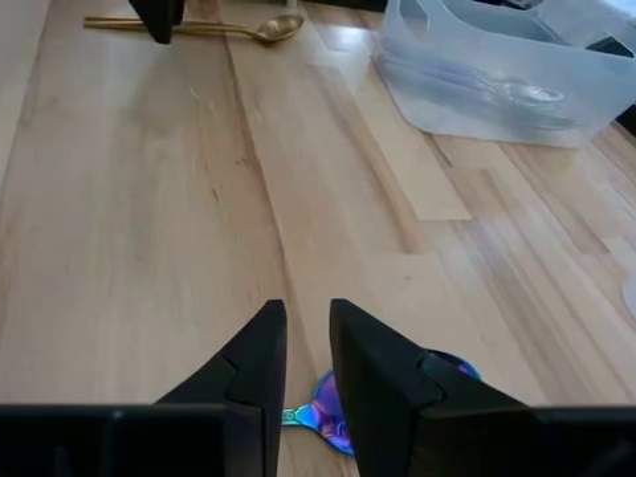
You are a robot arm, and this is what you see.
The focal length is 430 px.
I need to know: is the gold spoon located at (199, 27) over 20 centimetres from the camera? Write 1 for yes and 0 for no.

1

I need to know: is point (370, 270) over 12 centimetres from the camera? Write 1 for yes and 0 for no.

1

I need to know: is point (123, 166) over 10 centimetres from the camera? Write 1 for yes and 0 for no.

1

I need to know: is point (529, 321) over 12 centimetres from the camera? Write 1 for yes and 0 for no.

1

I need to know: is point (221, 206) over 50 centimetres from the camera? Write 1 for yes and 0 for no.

0

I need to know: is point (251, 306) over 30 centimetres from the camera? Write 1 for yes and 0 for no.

0

